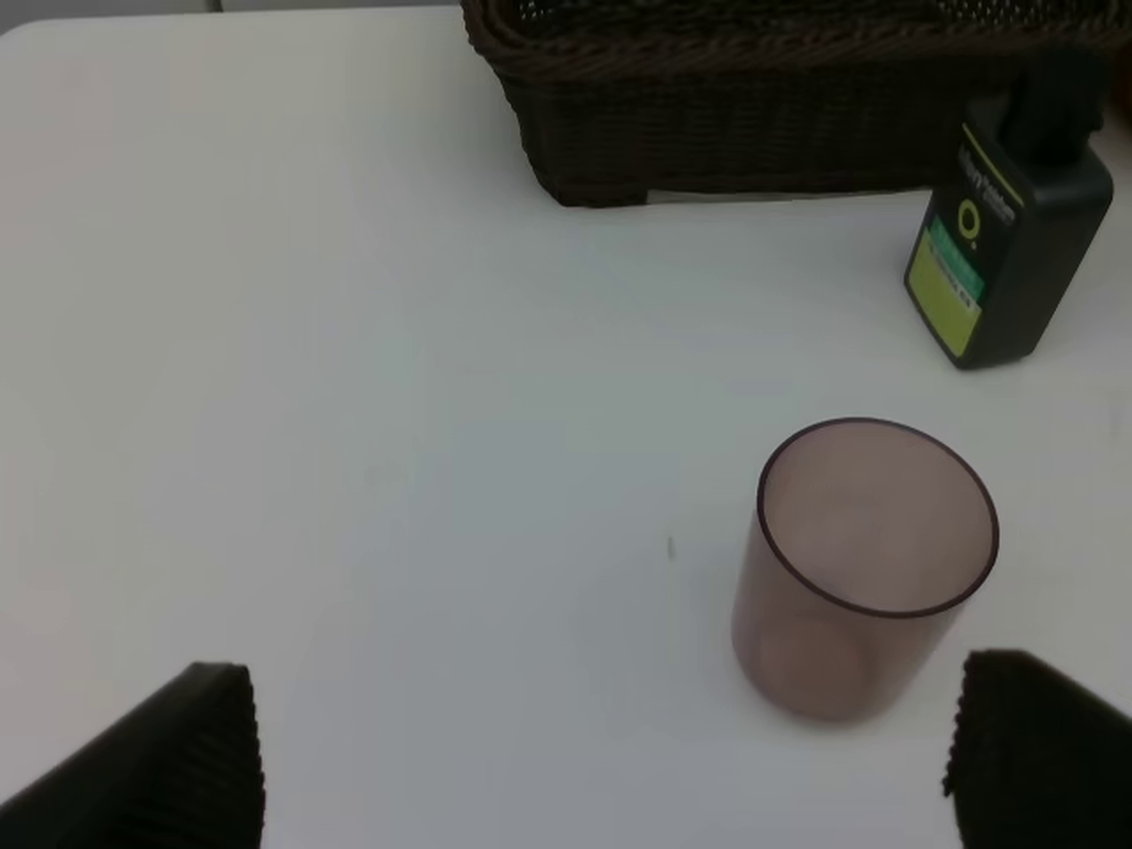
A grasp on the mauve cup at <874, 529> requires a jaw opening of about 0.063 meters.
